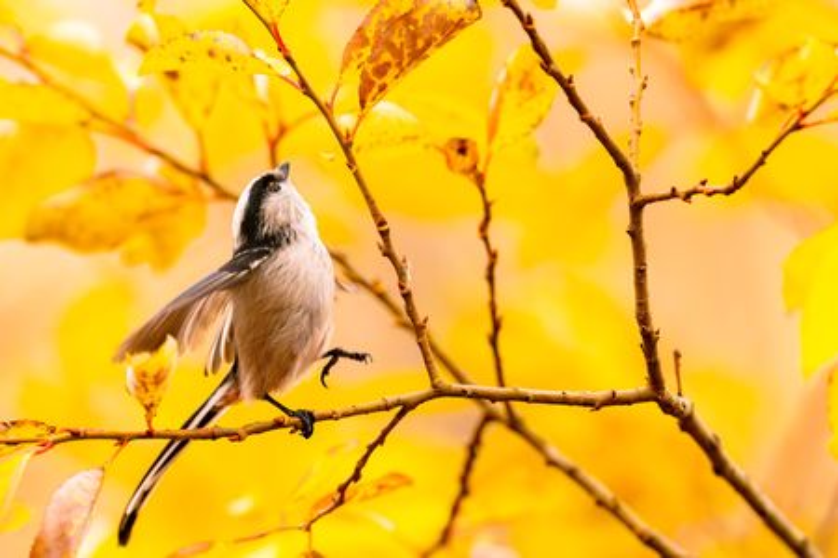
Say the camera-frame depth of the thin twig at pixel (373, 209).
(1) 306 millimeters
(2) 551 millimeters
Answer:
2
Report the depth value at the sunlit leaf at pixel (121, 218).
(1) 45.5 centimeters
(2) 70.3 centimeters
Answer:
2
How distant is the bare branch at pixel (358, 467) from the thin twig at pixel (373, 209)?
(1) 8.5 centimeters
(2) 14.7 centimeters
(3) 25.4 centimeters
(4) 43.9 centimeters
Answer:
1
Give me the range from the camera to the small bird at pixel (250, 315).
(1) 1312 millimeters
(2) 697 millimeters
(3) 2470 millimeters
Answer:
2
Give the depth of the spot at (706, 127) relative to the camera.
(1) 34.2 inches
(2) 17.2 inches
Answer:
1
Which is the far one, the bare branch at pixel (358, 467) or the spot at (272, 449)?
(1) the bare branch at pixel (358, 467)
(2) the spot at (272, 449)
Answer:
2
